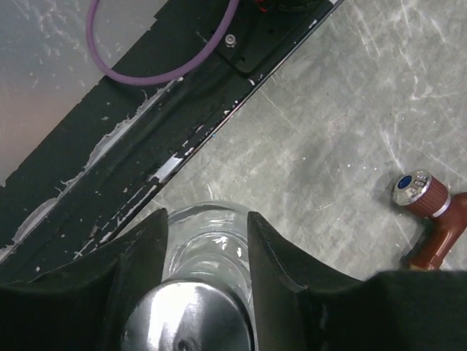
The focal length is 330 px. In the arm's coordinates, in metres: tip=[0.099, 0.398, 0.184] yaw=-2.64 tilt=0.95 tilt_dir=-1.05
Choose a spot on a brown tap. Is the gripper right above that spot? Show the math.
Brown tap: at (420, 194)
Spot straight below the gripper: (217, 210)
Gap right in the picture ~ 0.178 m
Gap up in the picture ~ 0.014 m
Picture right, in the arm's axes = (cos(yaw), sin(yaw)) = (cos(-2.64), sin(-2.64)) = (-0.877, -0.481)
Picture up, in the arm's axes = (-sin(yaw), cos(yaw)) = (0.481, -0.877)
Move = gap right * picture right + gap up * picture up = 0.178 * (-0.877, -0.481) + 0.014 * (0.481, -0.877) = (-0.149, -0.098) m
Goal = tip + move = (0.099, 0.398) + (-0.149, -0.098) = (-0.050, 0.300) m
Distance to move = sqrt((-0.149)**2 + (-0.098)**2) = 0.178 m
Lined up (within 0.02 m)? 0.178 >= 0.02, so no
